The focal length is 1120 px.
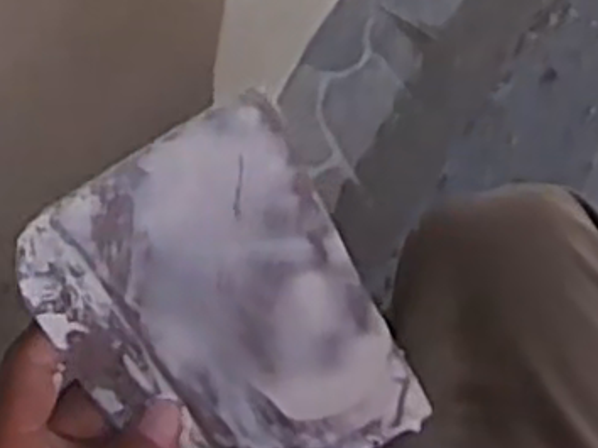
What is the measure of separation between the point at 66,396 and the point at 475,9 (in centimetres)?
60.4

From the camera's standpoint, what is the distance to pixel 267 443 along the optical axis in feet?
1.26

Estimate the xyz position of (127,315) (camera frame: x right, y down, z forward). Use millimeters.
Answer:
(-54, 29, 347)

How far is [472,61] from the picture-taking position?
87.3 cm

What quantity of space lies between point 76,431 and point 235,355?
0.06 metres

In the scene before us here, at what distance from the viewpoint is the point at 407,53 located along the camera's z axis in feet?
2.85

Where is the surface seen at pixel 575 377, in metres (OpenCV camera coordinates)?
(0.132, 0.074, 0.546)

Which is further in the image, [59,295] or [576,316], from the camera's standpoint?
[576,316]

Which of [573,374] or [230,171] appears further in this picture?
[573,374]

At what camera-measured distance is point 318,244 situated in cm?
35.6

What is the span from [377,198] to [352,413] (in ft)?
1.51

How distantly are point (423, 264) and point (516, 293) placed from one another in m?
0.05

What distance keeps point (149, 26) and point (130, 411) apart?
0.572 ft

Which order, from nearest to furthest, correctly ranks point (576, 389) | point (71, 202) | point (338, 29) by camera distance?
point (71, 202) → point (576, 389) → point (338, 29)

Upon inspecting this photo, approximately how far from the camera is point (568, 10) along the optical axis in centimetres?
89.3

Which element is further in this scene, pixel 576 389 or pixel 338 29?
pixel 338 29

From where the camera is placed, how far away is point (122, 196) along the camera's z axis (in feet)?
1.09

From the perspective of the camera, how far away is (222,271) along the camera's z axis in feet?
1.15

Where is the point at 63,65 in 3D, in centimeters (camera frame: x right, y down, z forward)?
(-8.5, -5.7, 39.9)

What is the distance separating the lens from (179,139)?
1.079 feet

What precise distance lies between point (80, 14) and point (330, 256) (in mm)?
125

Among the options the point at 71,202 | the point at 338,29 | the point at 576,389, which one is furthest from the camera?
the point at 338,29

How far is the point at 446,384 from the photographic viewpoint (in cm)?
56.2
